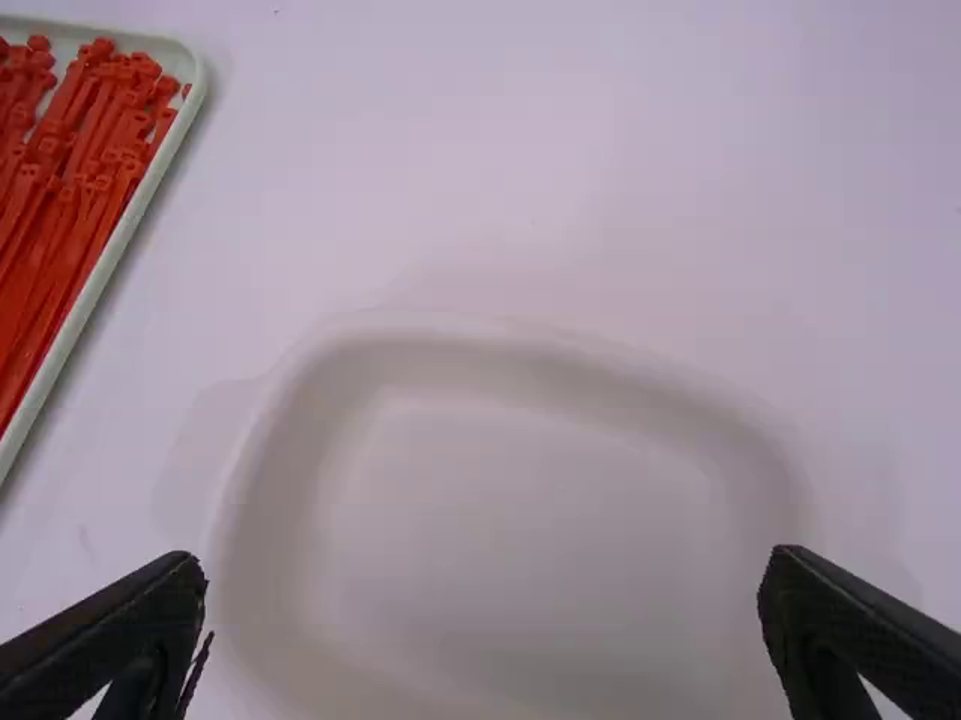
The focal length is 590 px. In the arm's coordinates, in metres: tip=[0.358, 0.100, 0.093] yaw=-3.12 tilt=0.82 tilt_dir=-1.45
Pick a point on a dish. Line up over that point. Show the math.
Dish: pixel (511, 512)
Going straight down, the gripper lands at: (524, 587)
Offset right in the picture ≈ -0.004 m
Offset up in the picture ≈ 0.027 m
Picture right, in the arm's axes = (cos(yaw), sin(yaw)) = (cos(-3.12), sin(-3.12)) = (-1.000, -0.022)
Picture up, in the arm's axes = (-sin(yaw), cos(yaw)) = (0.022, -1.000)
Move = offset right × picture right + offset up × picture up = -0.004 × (-1.000, -0.022) + 0.027 × (0.022, -1.000) = (0.005, -0.027) m
New position = tip + move = (0.358, 0.100) + (0.005, -0.027) = (0.363, 0.073) m
Distance to move = √(0.005² + (-0.027)²) = 0.027 m
Lined up to begin with (within 0.02 m)? 0.027 ≥ 0.02, so no
